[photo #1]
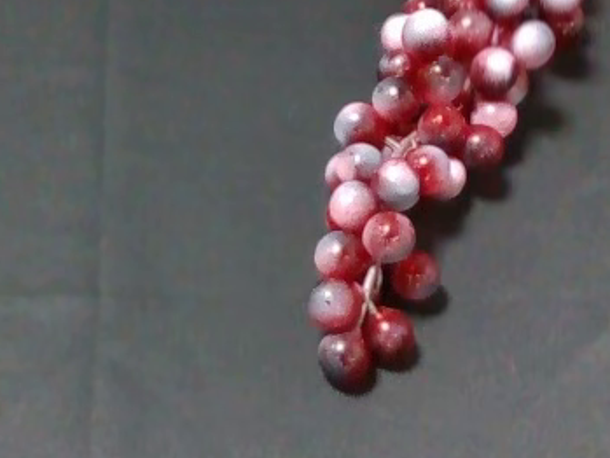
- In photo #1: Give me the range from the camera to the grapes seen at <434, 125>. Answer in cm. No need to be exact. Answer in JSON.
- {"answer_cm": 41}
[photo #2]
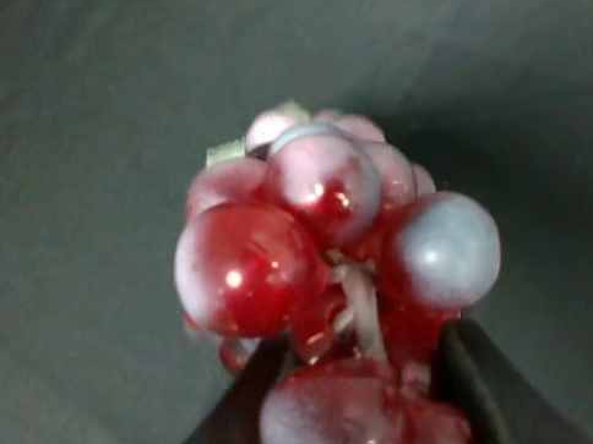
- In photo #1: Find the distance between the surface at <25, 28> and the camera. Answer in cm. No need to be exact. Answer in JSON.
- {"answer_cm": 47}
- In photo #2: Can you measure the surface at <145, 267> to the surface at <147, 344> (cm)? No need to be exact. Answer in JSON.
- {"answer_cm": 4}
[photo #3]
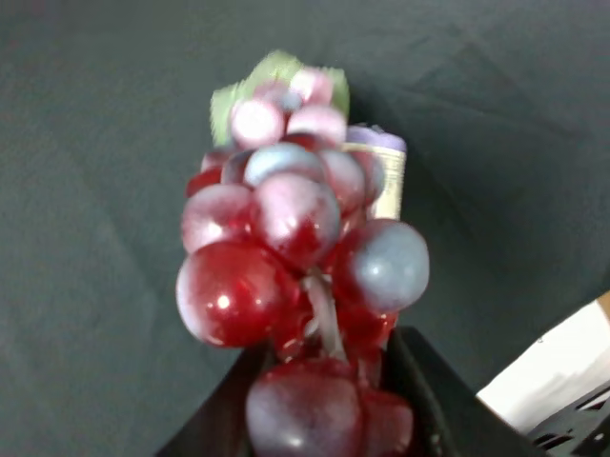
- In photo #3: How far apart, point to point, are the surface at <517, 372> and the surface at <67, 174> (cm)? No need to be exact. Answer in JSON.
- {"answer_cm": 47}
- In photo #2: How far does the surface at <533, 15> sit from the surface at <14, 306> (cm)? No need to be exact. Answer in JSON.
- {"answer_cm": 34}
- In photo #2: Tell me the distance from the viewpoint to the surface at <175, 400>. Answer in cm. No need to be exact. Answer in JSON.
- {"answer_cm": 40}
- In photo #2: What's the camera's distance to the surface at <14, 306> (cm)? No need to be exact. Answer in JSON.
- {"answer_cm": 40}
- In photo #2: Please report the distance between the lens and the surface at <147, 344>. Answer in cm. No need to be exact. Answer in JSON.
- {"answer_cm": 41}
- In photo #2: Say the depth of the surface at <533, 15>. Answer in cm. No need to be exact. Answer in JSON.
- {"answer_cm": 45}
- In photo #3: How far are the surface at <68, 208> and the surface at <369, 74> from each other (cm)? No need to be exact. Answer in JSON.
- {"answer_cm": 22}
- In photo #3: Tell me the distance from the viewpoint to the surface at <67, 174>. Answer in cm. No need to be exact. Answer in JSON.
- {"answer_cm": 37}
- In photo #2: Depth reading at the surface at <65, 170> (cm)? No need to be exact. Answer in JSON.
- {"answer_cm": 41}
